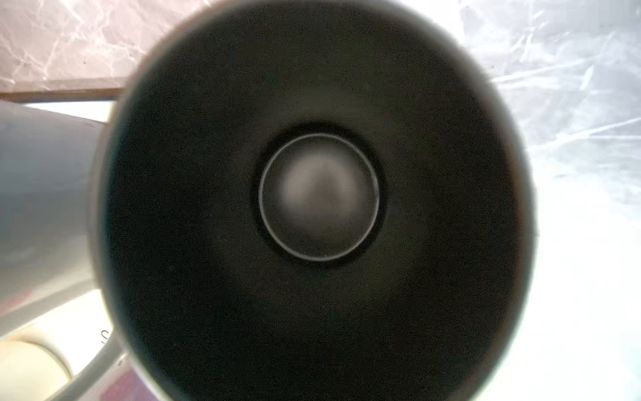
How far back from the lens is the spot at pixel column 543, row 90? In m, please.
0.123
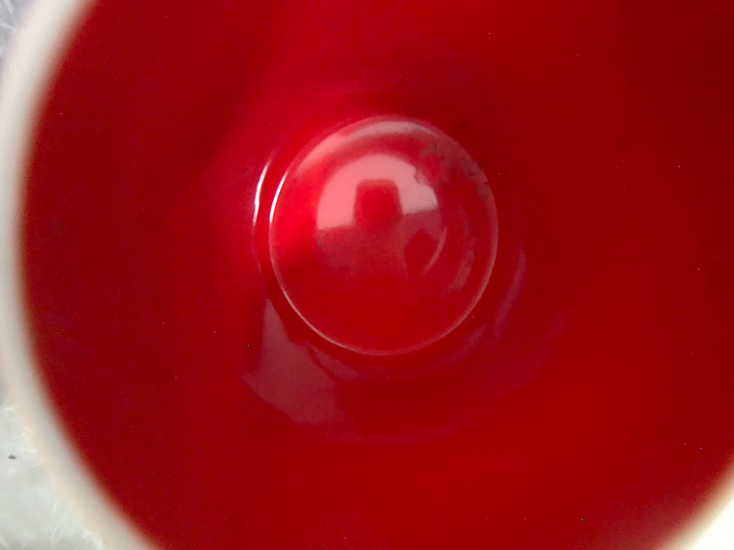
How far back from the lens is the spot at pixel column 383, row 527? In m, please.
0.062
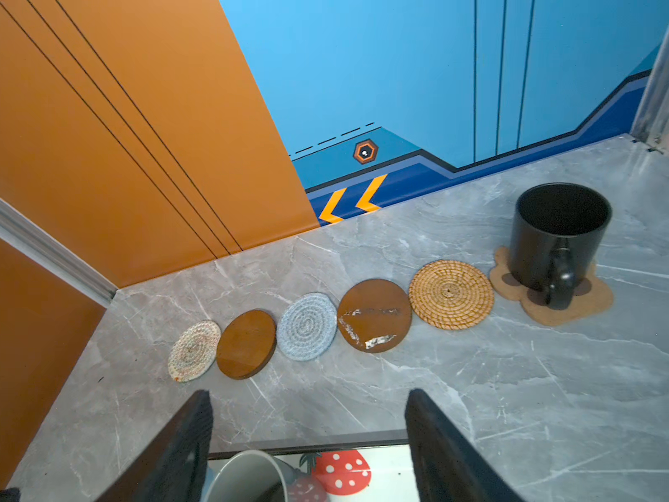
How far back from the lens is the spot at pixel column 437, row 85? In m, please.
0.454
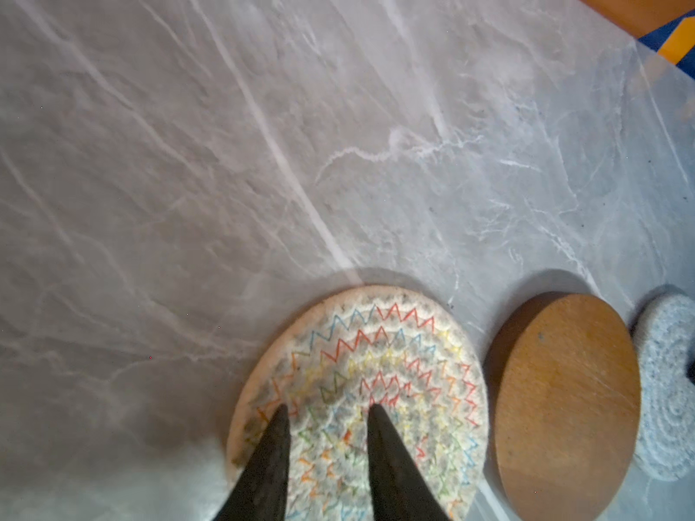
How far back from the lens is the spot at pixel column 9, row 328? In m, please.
0.073
